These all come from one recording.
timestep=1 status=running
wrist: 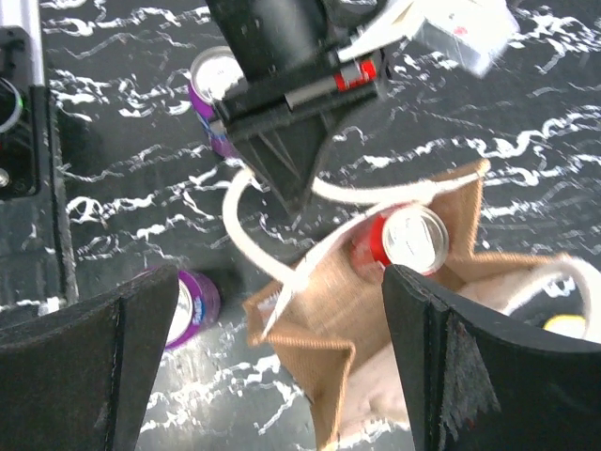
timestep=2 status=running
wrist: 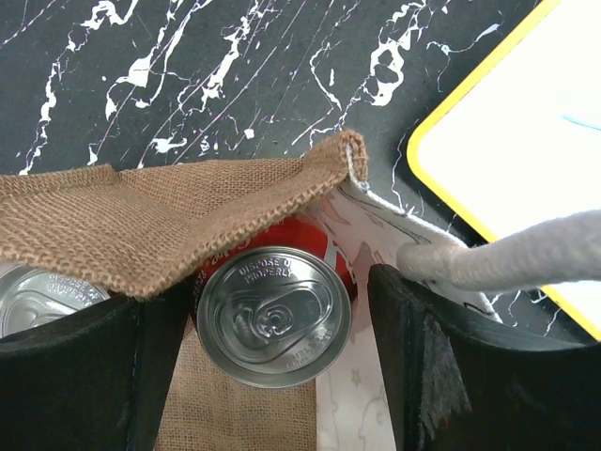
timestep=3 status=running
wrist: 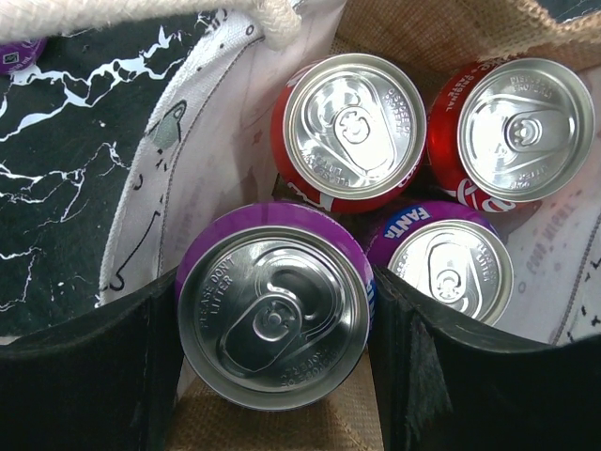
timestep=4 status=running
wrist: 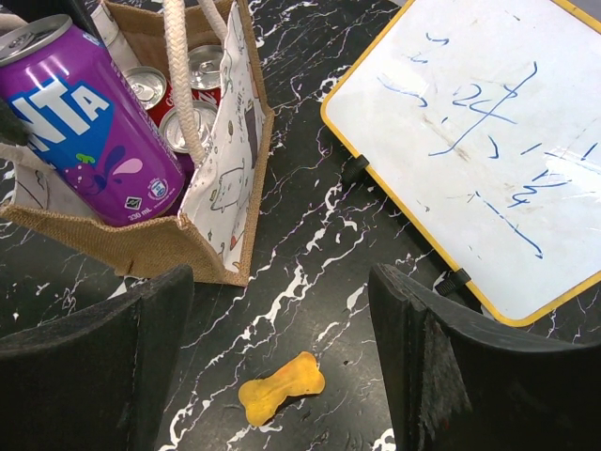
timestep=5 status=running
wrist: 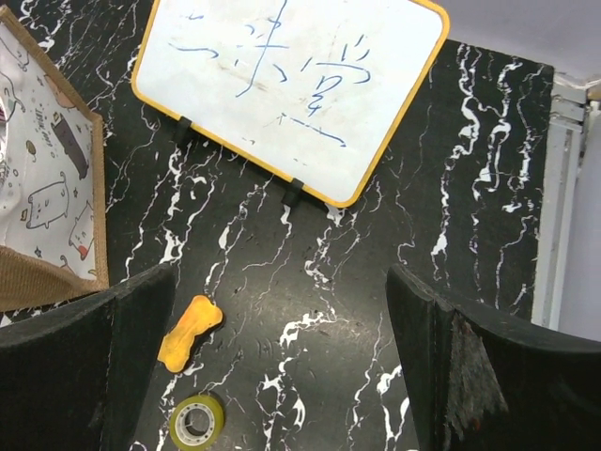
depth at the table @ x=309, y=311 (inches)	15.3
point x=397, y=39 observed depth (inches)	13.7
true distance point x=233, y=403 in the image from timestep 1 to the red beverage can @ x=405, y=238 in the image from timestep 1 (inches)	9.4
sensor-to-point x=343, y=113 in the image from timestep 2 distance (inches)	9.5
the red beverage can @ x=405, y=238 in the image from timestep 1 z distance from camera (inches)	11.5
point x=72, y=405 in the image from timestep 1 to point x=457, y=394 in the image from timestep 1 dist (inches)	3.4
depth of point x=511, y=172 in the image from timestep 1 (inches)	17.1
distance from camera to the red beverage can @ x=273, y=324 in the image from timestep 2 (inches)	5.2
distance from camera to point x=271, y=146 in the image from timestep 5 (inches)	15.9
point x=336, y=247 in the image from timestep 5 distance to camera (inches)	16.1
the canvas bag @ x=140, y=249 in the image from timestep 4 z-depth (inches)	10.8
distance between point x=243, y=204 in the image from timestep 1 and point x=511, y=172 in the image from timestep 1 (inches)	12.4
